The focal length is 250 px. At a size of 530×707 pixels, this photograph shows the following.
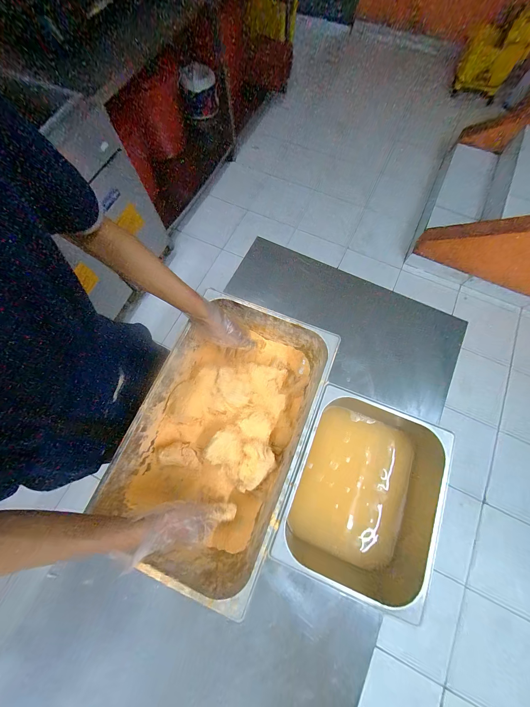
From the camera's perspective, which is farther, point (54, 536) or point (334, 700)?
point (334, 700)

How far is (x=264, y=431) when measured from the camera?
0.508 meters

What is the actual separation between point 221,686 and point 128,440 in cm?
53.6

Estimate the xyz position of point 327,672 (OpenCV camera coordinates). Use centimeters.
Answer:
(12.4, 63.7, 49.8)

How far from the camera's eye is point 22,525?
13.54 inches

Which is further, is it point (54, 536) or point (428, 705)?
point (428, 705)

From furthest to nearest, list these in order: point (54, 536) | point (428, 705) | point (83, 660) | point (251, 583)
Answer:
1. point (428, 705)
2. point (83, 660)
3. point (251, 583)
4. point (54, 536)

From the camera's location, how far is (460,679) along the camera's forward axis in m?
1.121

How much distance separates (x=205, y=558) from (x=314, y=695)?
0.336 meters

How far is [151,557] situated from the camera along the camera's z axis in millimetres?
446

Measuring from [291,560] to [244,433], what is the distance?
0.737 ft

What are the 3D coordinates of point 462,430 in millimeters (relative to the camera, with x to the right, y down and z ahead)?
(1080, 418, 1360)

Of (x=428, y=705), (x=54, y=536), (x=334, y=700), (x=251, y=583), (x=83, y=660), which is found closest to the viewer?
(x=54, y=536)

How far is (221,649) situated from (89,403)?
585 millimetres

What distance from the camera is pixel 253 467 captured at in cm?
50.5

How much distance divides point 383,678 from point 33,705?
1580mm

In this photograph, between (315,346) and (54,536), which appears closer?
(54,536)

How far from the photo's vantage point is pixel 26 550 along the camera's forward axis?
330 millimetres

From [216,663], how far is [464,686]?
142.3cm

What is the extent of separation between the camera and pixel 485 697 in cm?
108.7

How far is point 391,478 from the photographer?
538mm

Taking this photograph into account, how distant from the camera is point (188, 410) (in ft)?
1.811

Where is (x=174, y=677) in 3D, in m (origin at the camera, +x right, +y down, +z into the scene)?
(-0.188, 0.673, 0.518)
